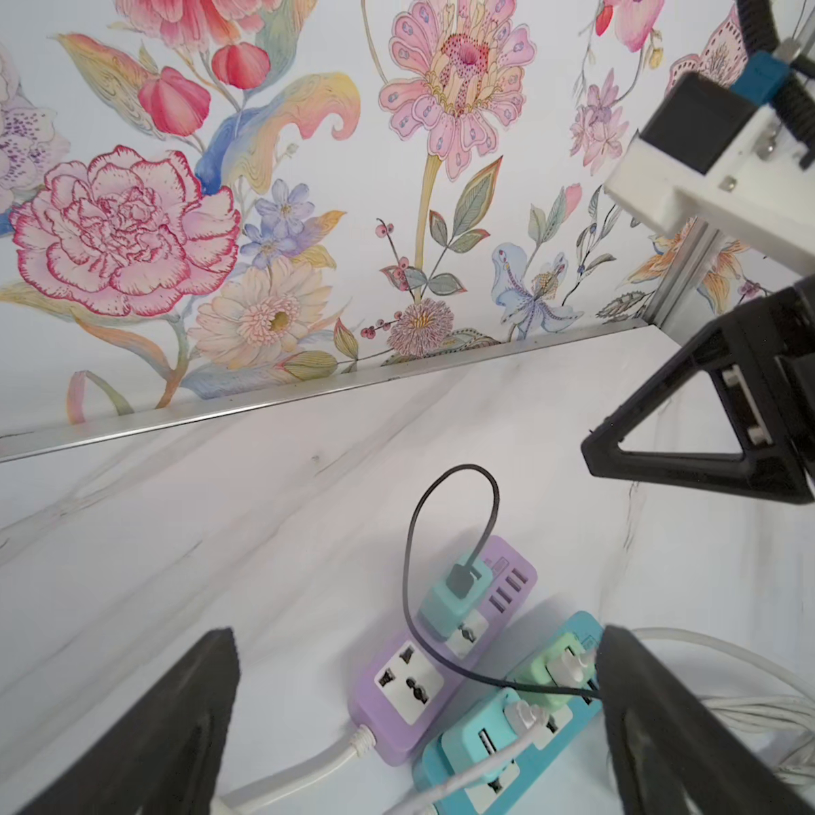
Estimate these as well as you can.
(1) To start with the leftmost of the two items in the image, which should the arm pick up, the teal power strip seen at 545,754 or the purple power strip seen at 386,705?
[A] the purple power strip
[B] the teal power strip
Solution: [A] the purple power strip
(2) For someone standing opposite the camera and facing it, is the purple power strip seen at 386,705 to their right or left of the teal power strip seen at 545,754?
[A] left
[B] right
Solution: [B] right
